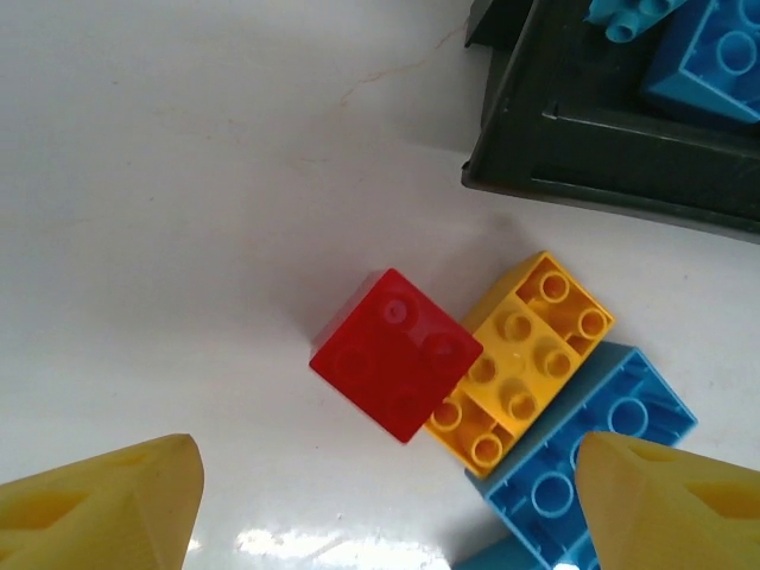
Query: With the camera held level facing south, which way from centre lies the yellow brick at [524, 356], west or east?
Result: west
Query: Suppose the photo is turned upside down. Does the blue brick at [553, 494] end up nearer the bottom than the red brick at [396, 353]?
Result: no
